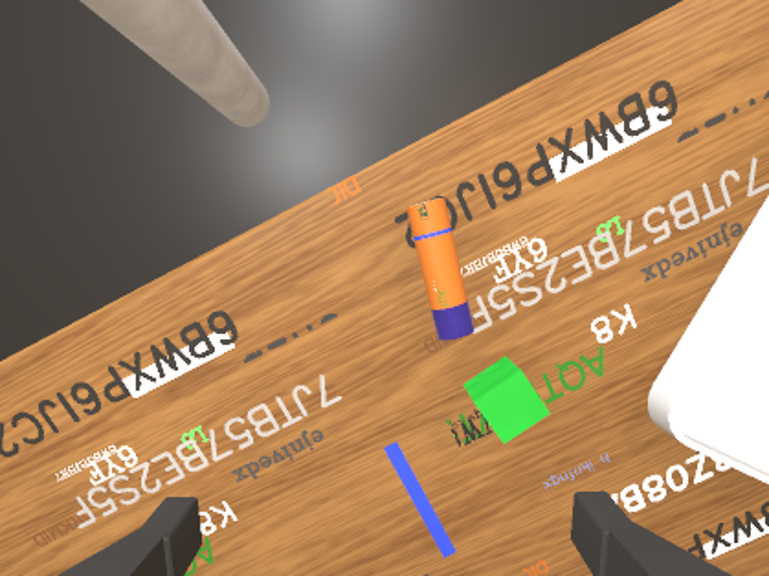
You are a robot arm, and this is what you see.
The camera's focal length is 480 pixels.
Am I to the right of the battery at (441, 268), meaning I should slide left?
No
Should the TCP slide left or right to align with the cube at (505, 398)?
Right
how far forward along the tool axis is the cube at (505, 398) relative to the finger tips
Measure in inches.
4.1 inches
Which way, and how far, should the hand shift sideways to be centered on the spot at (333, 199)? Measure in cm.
2.5 centimeters to the left
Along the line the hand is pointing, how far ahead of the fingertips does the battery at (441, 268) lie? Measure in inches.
4.4 inches
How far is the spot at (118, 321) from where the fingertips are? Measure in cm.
18.4 centimeters
